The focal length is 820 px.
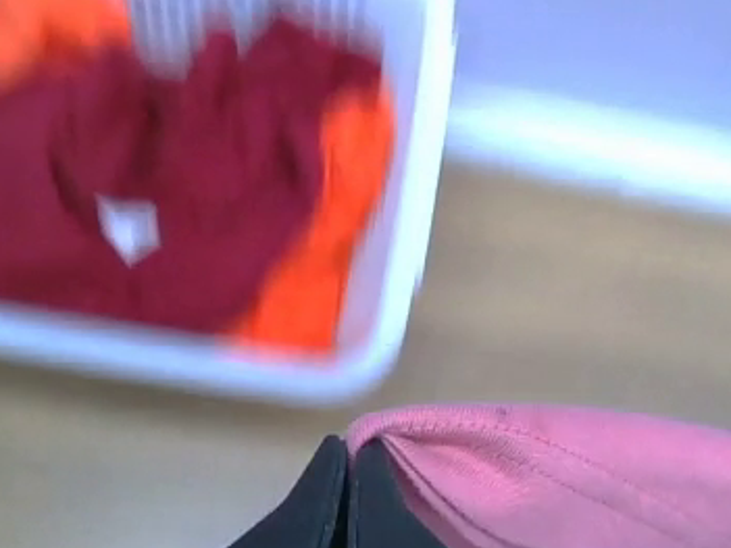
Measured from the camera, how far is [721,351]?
0.52m

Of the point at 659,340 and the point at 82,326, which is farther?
the point at 659,340

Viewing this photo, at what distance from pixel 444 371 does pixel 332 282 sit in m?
0.09

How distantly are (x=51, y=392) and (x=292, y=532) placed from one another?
42.3 centimetres

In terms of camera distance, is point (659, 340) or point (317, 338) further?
point (659, 340)

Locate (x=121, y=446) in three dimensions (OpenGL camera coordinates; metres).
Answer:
(-0.141, -0.100, -0.466)

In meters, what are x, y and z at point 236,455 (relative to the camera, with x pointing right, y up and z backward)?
(-0.075, -0.105, -0.466)

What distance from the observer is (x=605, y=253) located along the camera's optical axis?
0.55 metres

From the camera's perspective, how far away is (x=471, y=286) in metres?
0.53

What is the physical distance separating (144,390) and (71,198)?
0.383 feet

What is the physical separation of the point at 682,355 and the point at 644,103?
0.523 feet

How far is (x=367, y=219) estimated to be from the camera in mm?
475

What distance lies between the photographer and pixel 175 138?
1.607ft

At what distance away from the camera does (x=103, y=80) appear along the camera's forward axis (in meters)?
0.50

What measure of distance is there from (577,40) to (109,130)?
0.897 ft

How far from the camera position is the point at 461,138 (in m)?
0.57

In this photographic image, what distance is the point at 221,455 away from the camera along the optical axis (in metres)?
0.47

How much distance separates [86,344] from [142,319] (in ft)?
0.17

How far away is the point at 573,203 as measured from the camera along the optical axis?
0.56 metres

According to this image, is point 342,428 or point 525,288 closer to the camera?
point 342,428

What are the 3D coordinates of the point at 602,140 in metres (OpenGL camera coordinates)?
(0.158, 0.088, -0.549)
